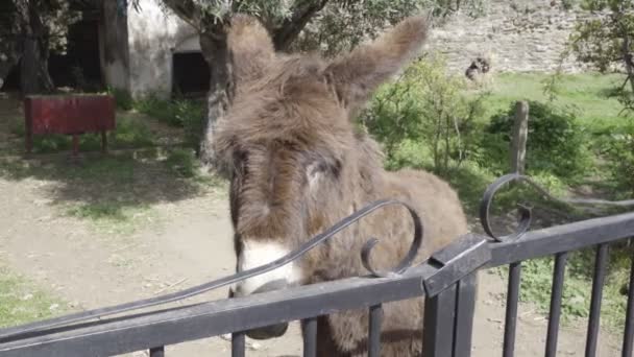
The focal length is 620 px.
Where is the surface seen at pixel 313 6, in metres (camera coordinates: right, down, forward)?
(-0.05, -2.38, 8.65)

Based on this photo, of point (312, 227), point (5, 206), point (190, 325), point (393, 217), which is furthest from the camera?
point (5, 206)

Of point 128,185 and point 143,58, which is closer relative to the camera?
point 128,185

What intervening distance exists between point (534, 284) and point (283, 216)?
4348 millimetres

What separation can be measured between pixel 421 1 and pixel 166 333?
7410 mm

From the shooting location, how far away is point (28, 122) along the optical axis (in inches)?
403

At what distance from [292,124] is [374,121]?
882cm

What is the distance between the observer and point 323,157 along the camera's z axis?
7.57 ft

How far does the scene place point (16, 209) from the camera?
26.9 ft

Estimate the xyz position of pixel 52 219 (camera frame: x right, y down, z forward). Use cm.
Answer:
(-331, 52, 782)

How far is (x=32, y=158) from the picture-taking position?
10.4 metres

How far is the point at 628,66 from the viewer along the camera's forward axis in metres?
7.06

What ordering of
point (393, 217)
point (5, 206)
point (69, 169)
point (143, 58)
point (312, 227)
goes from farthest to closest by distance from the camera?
point (143, 58)
point (69, 169)
point (5, 206)
point (393, 217)
point (312, 227)

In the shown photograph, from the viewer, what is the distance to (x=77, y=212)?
26.2 ft

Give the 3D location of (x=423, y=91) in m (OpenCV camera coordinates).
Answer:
(1.71, -1.39, 9.99)

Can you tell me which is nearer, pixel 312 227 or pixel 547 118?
pixel 312 227

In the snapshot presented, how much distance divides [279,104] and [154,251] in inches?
192

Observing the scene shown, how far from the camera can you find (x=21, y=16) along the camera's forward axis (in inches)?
602

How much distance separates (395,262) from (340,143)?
27.0 inches

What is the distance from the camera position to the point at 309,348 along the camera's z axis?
1.59 metres

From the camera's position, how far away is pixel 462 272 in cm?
164

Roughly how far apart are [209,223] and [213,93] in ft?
9.28

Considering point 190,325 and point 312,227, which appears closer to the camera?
point 190,325
